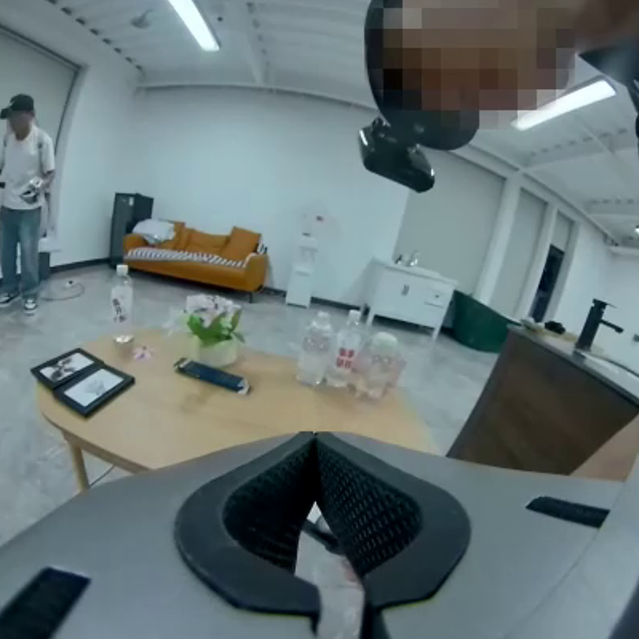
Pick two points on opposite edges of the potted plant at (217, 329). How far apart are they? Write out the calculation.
Actual size ≈ 11.3 cm
Edges: (192, 332), (236, 328)
Size in the image = √((236 − 192)² + (332 − 328)²) = 44 px
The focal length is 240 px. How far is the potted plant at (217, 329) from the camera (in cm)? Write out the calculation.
Distance from the camera = focal length × actual size ÷ size in the image = 240 × 11.3 ÷ 44 = 61.6 cm
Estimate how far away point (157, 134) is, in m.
2.554
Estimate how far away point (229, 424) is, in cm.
45.7
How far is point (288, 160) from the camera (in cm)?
272.9
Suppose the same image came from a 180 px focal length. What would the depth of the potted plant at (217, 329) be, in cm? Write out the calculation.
Distance from the camera = focal length × actual size ÷ size in the image = 180 × 11.3 ÷ 44 = 46.2 cm
